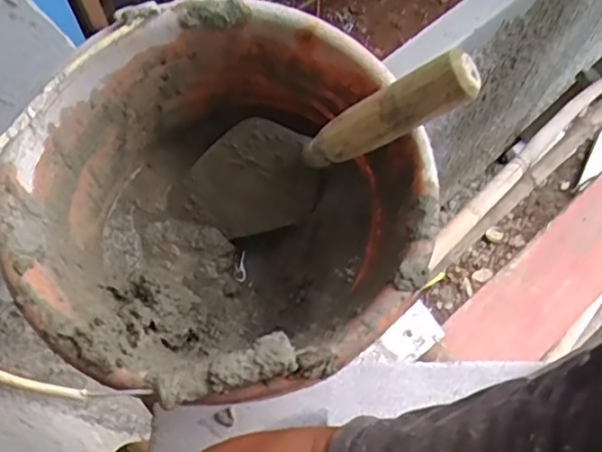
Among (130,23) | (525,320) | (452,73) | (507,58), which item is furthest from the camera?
(507,58)

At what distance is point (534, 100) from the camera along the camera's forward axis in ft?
8.76

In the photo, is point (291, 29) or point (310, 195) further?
point (310, 195)

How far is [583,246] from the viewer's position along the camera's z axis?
0.69m

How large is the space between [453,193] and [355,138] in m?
2.35

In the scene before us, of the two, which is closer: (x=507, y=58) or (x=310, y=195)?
(x=310, y=195)

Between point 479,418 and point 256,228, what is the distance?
28.8 cm

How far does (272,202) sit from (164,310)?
124mm

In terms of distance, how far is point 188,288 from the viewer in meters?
0.52

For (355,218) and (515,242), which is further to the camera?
(515,242)

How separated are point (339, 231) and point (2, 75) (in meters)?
0.34

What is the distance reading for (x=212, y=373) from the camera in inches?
13.19

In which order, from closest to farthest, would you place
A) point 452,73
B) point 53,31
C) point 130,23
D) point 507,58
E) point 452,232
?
point 452,73 < point 130,23 < point 53,31 < point 452,232 < point 507,58

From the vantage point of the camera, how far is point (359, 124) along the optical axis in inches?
15.92

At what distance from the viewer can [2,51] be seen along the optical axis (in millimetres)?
542

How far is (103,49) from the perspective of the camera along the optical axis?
1.351ft

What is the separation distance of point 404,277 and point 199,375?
5.42 inches

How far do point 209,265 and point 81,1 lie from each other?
7.211ft

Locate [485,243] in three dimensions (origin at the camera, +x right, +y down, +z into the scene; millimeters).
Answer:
(784, 75, 2601)

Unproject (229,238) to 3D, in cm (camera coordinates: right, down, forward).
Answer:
(-6.2, 1.1, 53.5)

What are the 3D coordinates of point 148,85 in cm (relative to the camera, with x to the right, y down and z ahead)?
(-11.7, -10.7, 47.0)

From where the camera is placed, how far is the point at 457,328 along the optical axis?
640 mm

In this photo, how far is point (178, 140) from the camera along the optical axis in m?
0.54
